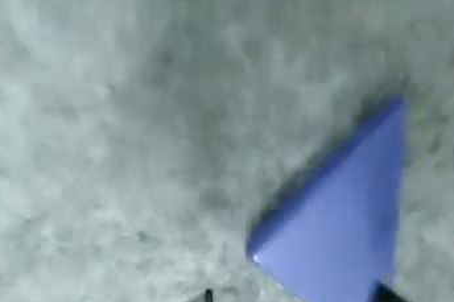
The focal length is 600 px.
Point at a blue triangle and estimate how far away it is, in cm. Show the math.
Position in the image: (337, 224)
Edge pixels: (297, 295), (404, 153)
Size in pixels = √((404 − 297)² + (295 − 153)²) = 178 px
Real size ≈ 4.2 cm
Distance = focal length × real size / size in pixels = 600 × 4.2 / 178 = 14.2 cm
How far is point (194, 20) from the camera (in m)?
0.12
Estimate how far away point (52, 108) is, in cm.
12.5
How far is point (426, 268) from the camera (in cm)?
14.9
